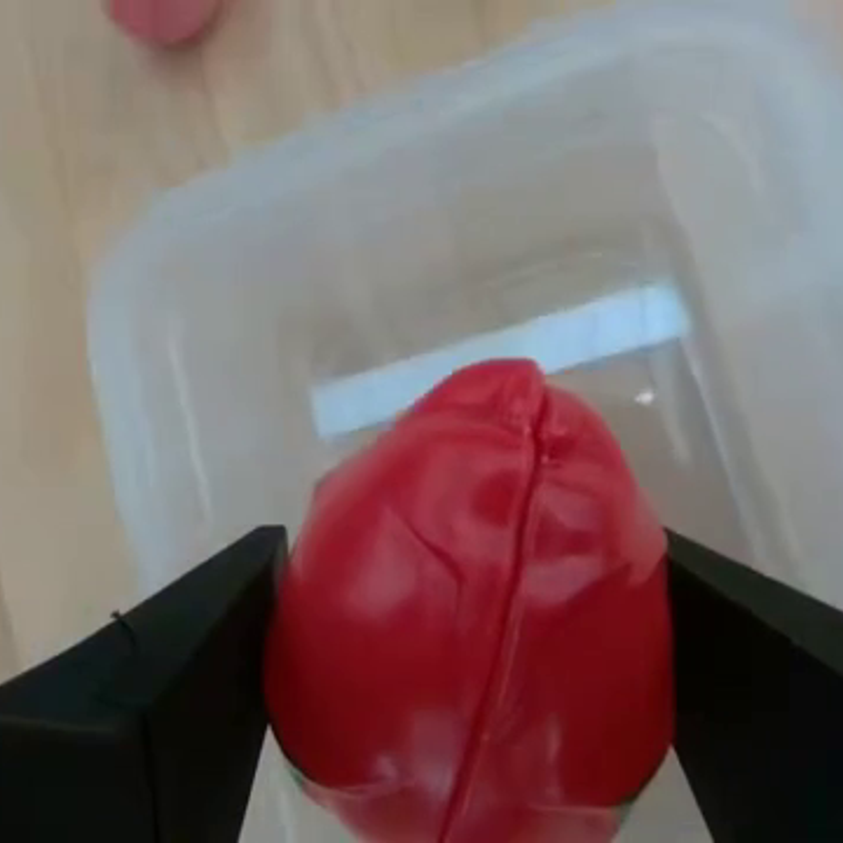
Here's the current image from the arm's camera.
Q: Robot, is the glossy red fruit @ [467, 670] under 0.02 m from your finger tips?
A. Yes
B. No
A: B. No
